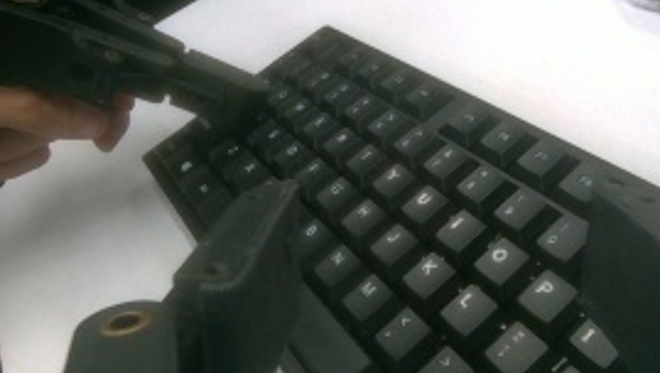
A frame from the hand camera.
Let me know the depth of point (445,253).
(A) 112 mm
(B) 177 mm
B
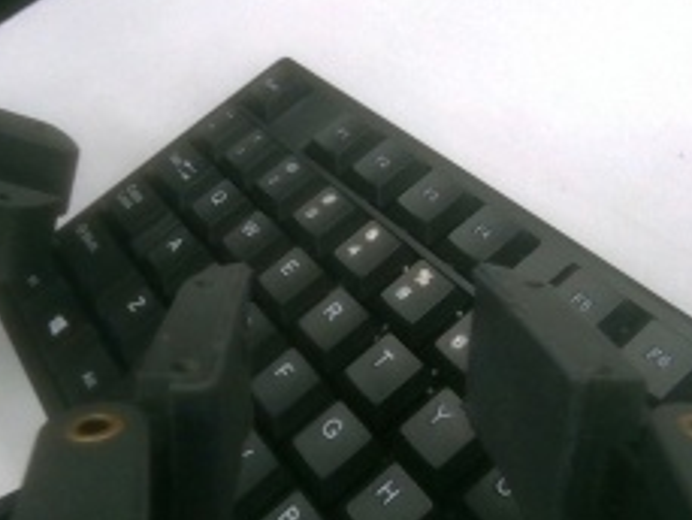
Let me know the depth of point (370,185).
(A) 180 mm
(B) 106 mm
A
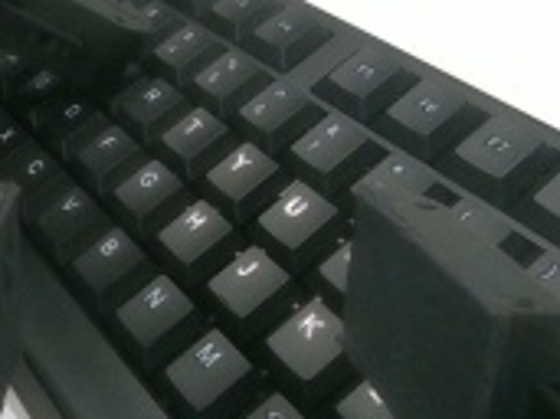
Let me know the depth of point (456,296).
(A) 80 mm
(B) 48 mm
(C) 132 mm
A
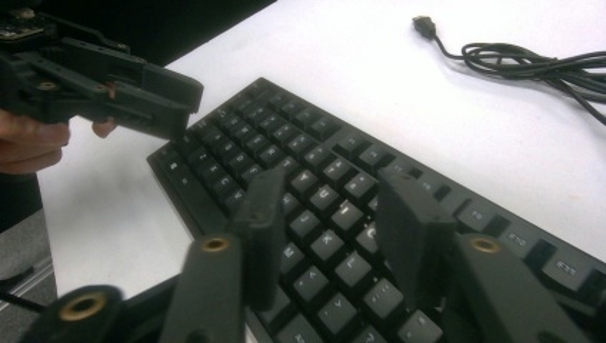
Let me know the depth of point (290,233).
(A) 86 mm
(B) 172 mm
B
